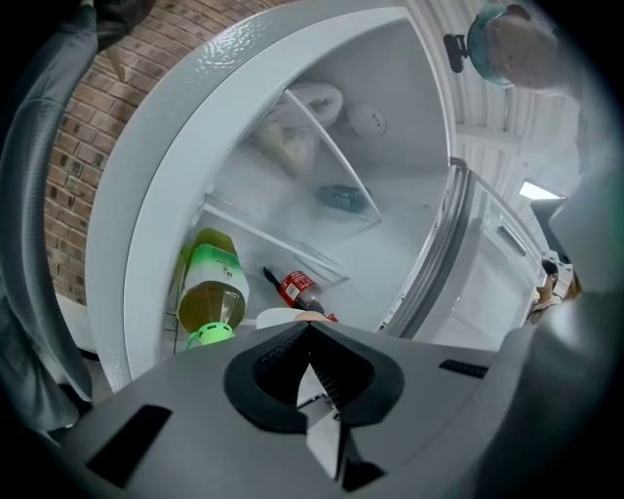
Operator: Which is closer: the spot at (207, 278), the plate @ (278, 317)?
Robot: That's the spot at (207, 278).
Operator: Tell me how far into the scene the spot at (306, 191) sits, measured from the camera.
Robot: Roughly 55 cm from the viewpoint.
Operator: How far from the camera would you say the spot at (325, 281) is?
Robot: 48 cm or so.
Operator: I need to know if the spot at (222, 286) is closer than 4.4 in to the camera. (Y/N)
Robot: N.
